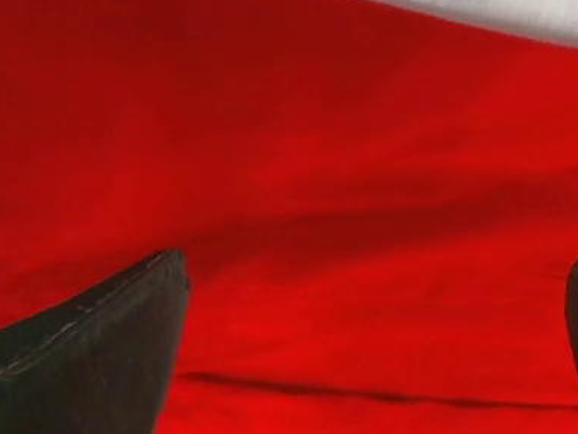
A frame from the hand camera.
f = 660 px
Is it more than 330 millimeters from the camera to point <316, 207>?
No.
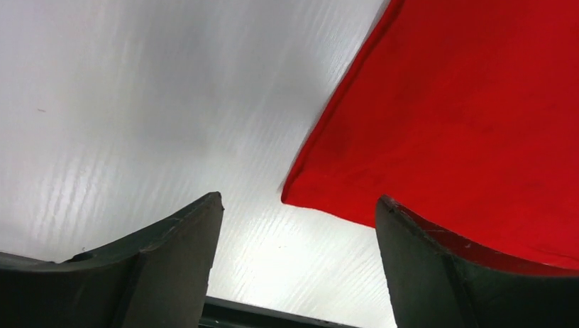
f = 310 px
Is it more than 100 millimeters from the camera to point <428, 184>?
Yes.
